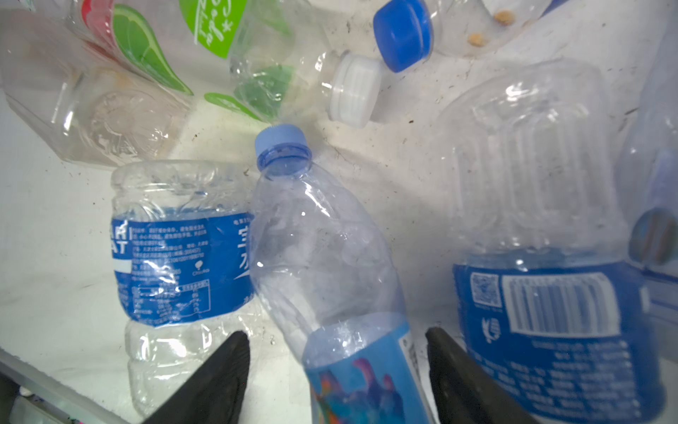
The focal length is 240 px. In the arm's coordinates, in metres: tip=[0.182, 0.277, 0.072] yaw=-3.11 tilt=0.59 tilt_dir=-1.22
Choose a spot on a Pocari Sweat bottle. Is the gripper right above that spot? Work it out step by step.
Pocari Sweat bottle: pixel (172, 264)
Going straight down, the gripper lands at: (351, 298)
Gap right in the picture ≈ -0.074 m
Gap up in the picture ≈ 0.026 m
Picture right, in the arm's axes = (cos(yaw), sin(yaw)) = (cos(-3.11), sin(-3.11)) = (-1.000, -0.032)
Picture up, in the arm's axes = (-sin(yaw), cos(yaw)) = (0.032, -1.000)
Move = gap right × picture right + gap up × picture up = -0.074 × (-1.000, -0.032) + 0.026 × (0.032, -1.000) = (0.075, -0.024) m
Goal = tip + move = (0.182, 0.277) + (0.075, -0.024) = (0.257, 0.253) m
Length of the move = √(0.075² + (-0.024)²) = 0.079 m
Lined up (within 0.02 m)? 0.079 ≥ 0.02, so no
